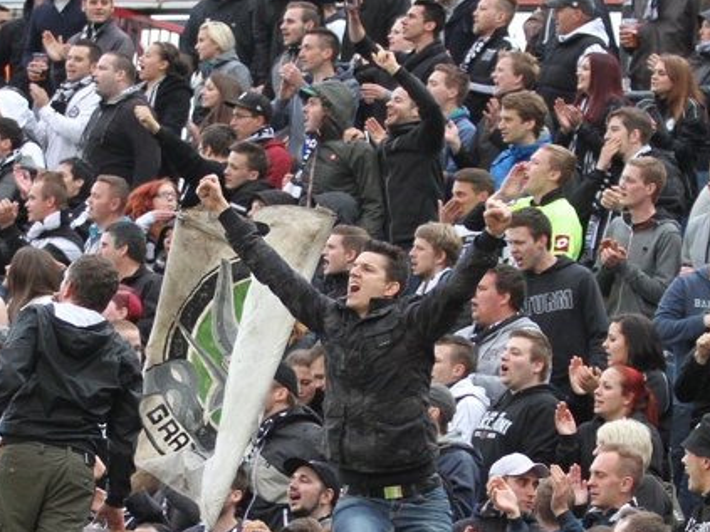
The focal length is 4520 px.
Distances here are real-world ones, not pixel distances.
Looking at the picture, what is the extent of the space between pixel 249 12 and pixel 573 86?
6.11 meters

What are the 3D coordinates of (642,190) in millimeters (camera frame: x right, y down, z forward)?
(1574, -414, 24821)

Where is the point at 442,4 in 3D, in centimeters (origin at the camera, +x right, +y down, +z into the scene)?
(62, -186, 3217)

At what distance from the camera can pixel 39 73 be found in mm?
34429

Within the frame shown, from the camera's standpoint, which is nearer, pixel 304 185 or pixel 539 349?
pixel 539 349

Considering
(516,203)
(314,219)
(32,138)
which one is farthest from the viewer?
(32,138)

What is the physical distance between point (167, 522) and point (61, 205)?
7.04 m

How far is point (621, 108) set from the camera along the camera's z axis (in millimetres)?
26081

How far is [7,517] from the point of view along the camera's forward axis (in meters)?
18.1

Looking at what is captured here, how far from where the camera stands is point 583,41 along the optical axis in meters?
29.7

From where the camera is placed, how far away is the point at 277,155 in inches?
1152

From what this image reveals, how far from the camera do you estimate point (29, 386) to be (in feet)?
60.1

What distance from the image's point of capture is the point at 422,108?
25808 millimetres

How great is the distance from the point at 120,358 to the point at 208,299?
206 cm

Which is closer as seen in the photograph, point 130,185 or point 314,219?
point 314,219

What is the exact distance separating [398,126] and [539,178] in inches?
115

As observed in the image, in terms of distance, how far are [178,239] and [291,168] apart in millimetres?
8960

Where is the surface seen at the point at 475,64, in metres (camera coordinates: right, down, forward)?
(0.82, -1.37, 30.84)

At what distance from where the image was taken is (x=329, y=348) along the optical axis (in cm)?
1856

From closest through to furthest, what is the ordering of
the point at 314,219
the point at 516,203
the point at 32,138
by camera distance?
the point at 314,219 < the point at 516,203 < the point at 32,138

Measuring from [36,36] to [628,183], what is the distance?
39.4ft

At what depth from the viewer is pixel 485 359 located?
22.9m

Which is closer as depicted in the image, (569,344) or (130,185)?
(569,344)
